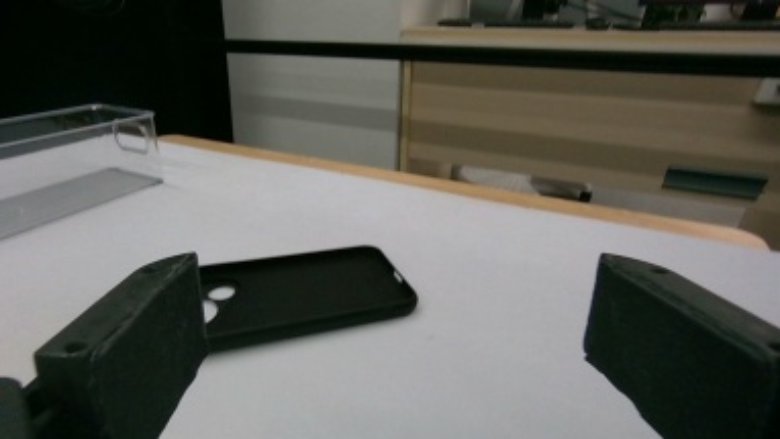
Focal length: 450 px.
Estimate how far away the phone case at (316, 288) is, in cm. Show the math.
True size: about 12.0 cm
Endpoints: (216, 307), (399, 273)
Size in pixels = sqrt((399 - 216)^2 + (307 - 273)^2) = 186 px
Depth = focal length * true size / size in pixels = 450 * 12.0 / 186 = 29.0 cm
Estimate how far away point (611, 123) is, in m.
1.238
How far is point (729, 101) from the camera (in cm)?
108.9
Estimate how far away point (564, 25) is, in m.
1.382
